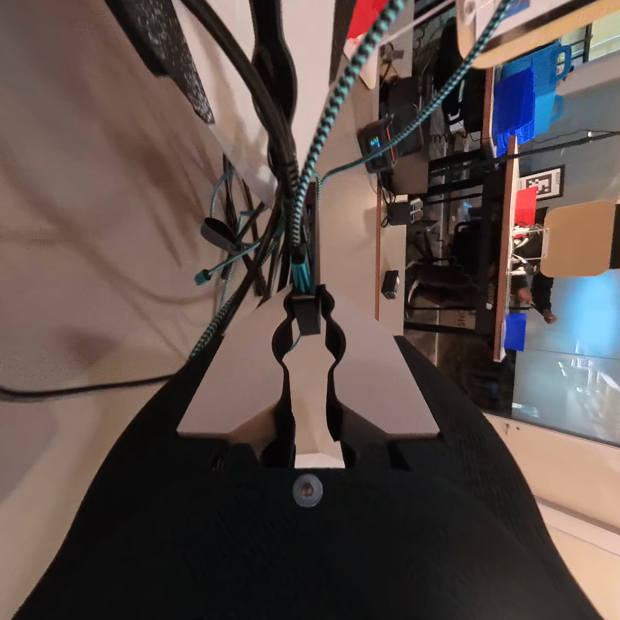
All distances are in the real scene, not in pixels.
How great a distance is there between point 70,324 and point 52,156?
11.4cm

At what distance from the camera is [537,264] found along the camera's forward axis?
168.4 centimetres

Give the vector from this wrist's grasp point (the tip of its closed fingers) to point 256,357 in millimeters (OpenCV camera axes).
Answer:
(-18, 29, -67)

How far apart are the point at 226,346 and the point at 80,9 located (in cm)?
27.0

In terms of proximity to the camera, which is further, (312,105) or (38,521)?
(38,521)

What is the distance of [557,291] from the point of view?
9.776ft

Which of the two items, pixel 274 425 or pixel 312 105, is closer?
pixel 274 425

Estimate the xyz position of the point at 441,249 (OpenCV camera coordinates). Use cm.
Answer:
(179.1, -82.6, 354.9)

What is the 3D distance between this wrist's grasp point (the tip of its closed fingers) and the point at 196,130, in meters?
0.211

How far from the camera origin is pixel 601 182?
8.871 ft

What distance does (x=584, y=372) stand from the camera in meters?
2.898

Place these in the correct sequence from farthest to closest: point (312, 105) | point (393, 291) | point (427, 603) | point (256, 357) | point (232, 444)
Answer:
point (393, 291) > point (312, 105) > point (256, 357) > point (232, 444) > point (427, 603)

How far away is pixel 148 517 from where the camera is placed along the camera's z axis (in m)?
0.047

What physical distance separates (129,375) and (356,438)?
0.221 metres

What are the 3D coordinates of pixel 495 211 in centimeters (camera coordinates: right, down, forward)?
(105.2, -55.7, 147.8)

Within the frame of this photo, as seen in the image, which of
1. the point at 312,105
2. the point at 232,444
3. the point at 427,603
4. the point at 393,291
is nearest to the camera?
the point at 427,603

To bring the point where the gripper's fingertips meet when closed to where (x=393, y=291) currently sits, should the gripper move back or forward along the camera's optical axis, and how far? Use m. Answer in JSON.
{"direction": "forward", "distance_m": 0.421}

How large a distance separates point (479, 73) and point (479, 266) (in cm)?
107.7

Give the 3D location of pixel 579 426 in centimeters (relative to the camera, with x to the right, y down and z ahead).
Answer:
(307.1, 132.7, 296.5)

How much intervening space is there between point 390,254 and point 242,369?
592 millimetres

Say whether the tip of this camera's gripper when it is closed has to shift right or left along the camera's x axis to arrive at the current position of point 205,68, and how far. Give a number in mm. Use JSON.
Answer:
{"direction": "left", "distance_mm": 36}

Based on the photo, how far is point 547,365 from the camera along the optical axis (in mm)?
3083

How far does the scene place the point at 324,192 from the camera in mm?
404

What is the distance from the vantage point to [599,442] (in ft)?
9.228

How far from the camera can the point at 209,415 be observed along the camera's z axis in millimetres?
68

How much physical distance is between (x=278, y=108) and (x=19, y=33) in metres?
0.183

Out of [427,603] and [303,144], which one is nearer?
[427,603]
